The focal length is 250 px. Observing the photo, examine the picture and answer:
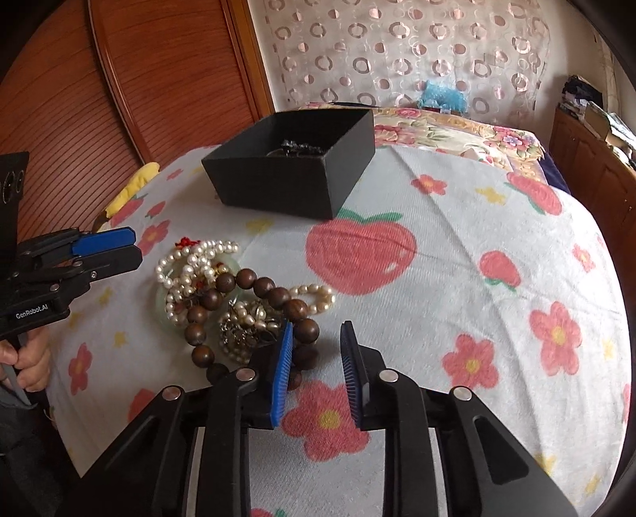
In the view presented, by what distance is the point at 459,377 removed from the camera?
0.334 ft

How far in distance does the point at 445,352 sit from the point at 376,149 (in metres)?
0.23

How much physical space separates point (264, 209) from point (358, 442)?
0.626 feet

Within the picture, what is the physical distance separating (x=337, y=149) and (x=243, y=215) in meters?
0.11

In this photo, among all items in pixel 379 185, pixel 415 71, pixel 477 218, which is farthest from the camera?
pixel 415 71

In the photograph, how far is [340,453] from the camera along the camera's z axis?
91 millimetres

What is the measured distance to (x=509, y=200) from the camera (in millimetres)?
174

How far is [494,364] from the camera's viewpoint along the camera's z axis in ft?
0.33

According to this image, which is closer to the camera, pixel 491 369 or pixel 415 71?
pixel 491 369

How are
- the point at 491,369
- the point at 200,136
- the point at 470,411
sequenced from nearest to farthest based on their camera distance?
the point at 470,411 → the point at 491,369 → the point at 200,136

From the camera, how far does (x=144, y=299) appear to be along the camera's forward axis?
0.17 meters

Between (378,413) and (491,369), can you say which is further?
(491,369)

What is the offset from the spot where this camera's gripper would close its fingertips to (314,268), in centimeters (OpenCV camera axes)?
(-0.3, -3.6, 3.4)

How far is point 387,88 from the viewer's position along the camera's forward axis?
146.5 cm

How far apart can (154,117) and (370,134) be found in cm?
90.0

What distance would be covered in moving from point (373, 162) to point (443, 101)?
1.75m

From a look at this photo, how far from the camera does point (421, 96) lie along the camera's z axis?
141.0 cm

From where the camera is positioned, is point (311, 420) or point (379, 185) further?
point (379, 185)

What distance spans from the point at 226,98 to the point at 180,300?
3.913 ft

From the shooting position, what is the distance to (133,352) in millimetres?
142

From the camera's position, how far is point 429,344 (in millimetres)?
117

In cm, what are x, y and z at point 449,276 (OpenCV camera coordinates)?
(8.4, 0.6, 14.0)

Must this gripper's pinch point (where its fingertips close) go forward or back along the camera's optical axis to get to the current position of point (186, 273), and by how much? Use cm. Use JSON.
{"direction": "forward", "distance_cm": 2.4}

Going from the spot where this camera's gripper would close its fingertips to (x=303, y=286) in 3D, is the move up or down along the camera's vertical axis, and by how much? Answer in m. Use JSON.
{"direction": "up", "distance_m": 0.025}

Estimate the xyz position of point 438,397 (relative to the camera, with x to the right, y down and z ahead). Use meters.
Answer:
(0.041, 0.044, 0.067)

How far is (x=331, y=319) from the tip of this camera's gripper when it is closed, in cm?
1.3

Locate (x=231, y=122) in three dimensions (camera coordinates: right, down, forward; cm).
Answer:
(-42.4, -71.8, 100.4)
